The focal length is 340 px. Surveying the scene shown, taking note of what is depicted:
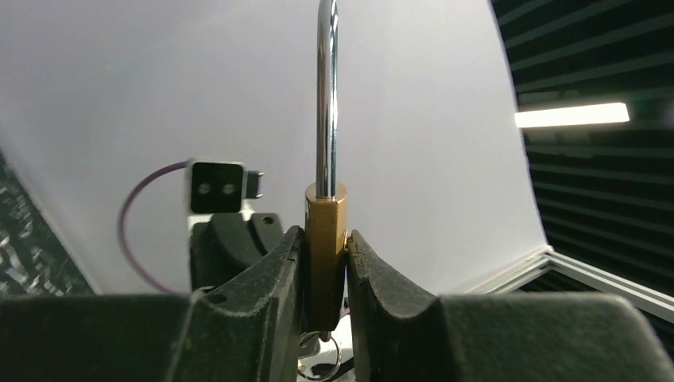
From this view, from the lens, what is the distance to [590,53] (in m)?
2.384

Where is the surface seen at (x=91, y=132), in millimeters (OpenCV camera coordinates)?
(-456, -118, 649)

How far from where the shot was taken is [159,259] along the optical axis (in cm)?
70.8

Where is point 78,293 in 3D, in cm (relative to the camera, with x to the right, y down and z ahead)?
(-44.9, 17.6, 60.3)

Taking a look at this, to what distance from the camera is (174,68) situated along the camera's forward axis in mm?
658

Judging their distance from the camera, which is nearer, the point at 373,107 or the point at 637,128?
the point at 373,107

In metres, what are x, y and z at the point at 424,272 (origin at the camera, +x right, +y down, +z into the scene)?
(0.222, 0.186, 0.817)

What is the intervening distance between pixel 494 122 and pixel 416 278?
1.315ft

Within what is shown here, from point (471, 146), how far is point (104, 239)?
805 millimetres

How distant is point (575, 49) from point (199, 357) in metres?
3.177

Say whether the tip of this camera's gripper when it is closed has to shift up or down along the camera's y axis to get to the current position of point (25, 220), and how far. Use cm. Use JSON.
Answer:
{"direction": "down", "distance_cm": 2.7}

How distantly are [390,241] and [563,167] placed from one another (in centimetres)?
300.4

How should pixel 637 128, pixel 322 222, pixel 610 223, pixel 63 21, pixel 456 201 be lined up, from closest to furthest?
pixel 322 222 < pixel 63 21 < pixel 456 201 < pixel 637 128 < pixel 610 223

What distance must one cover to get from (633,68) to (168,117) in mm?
2846

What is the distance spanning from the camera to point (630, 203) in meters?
2.539

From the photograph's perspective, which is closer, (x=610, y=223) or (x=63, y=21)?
(x=63, y=21)

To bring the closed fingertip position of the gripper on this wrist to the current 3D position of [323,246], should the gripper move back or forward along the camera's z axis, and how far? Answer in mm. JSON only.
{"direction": "back", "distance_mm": 28}

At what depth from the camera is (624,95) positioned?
2362 mm

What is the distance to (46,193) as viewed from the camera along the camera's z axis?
64.1cm

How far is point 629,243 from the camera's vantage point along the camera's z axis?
103.80 inches

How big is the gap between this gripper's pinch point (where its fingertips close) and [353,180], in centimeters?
60.3

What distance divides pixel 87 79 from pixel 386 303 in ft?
2.527

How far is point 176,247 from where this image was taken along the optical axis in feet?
2.328

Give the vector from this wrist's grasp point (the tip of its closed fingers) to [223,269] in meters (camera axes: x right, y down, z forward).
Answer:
(-0.064, 0.029, 0.064)

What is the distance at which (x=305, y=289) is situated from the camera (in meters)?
0.127

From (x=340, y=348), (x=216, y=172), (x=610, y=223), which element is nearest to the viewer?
(x=216, y=172)
